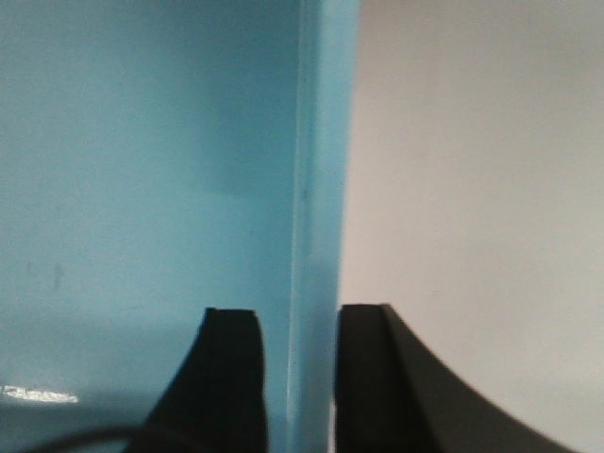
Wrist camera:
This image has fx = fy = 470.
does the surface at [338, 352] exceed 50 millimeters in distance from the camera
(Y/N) Y
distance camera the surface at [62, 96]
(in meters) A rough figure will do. roughly 0.18 meters
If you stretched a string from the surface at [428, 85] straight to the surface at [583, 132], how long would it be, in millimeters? roughly 61 millimeters
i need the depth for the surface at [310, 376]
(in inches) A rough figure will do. roughly 4 inches
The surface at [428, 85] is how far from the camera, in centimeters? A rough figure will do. roughly 18 centimeters
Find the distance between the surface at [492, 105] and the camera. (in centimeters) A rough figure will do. roughly 18 centimeters
